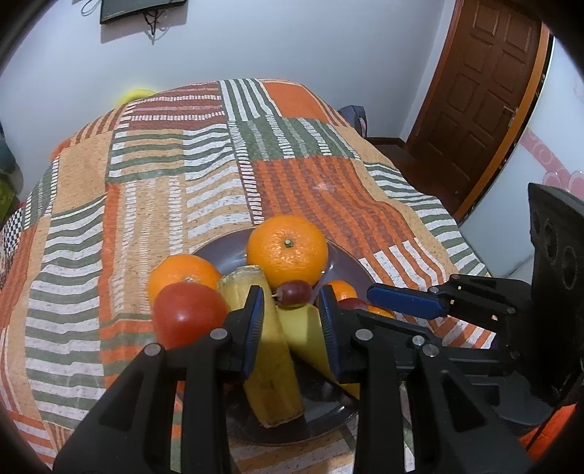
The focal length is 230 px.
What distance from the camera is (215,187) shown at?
26.0cm

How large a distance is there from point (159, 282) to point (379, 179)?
352 mm

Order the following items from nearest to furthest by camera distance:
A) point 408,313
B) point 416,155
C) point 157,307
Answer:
point 157,307, point 408,313, point 416,155

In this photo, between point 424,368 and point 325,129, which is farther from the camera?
point 325,129

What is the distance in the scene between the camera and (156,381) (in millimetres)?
49

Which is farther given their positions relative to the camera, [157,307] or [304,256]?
[304,256]

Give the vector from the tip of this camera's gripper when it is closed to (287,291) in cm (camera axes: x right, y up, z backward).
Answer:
(-0.3, -0.3, -1.7)

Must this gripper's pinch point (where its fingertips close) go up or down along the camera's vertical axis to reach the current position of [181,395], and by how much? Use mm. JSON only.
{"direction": "down", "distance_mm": 62}

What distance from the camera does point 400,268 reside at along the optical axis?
0.723ft

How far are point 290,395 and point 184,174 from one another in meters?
0.28

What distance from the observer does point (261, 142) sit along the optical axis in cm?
31.4

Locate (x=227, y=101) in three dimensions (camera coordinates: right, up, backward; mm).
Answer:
(-128, 262, -371)

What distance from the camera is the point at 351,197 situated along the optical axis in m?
0.30

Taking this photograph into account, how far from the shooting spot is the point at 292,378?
0.12 meters

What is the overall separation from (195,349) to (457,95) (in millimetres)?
2089

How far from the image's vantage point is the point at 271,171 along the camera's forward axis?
0.29m

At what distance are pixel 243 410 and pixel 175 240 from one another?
0.18 meters

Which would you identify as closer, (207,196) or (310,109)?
(207,196)

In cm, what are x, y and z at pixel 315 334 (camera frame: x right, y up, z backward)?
(1.5, -6.7, -14.1)

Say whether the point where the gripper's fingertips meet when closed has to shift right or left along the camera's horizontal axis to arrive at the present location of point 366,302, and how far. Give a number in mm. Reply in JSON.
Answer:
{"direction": "right", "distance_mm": 64}

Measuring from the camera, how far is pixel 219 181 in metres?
0.26

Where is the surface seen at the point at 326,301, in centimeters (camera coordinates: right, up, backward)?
(1.6, -3.1, -10.3)

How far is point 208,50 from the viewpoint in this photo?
727mm

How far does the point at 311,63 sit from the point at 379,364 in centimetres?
138.8

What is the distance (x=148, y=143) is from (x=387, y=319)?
0.36 metres

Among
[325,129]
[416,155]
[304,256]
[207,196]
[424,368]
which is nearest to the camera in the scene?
[424,368]

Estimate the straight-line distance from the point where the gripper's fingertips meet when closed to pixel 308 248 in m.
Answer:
0.05
